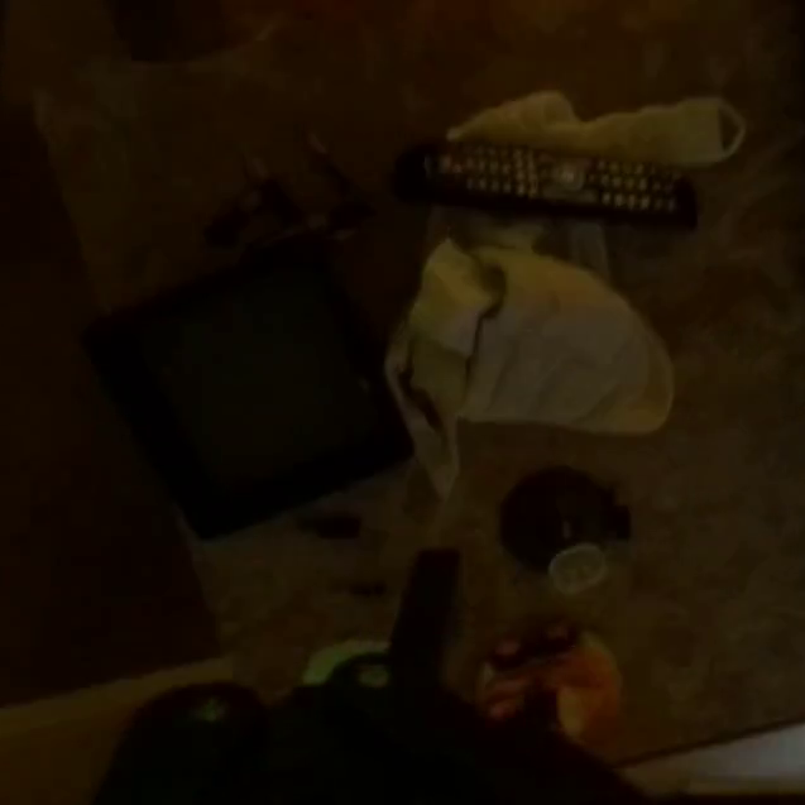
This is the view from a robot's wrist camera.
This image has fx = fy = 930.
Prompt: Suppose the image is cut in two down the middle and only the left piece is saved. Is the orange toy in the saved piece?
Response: no

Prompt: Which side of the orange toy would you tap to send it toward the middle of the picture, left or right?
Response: right

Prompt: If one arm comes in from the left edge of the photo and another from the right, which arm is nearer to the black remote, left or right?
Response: right

